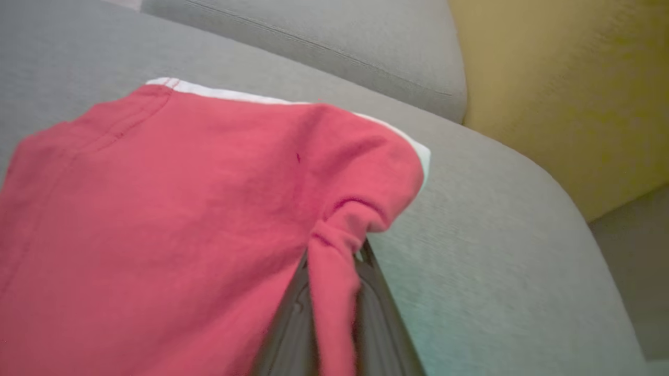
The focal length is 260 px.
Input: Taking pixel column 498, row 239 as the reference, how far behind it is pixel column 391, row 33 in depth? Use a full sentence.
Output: Relative to pixel column 498, row 239, pixel column 391, row 33 is further back by 219 millimeters.
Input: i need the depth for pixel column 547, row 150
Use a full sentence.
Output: The camera sees pixel column 547, row 150 at a depth of 365 millimeters.
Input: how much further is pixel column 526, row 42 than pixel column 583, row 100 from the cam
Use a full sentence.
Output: From the camera, pixel column 526, row 42 is more distant than pixel column 583, row 100 by 59 millimeters.
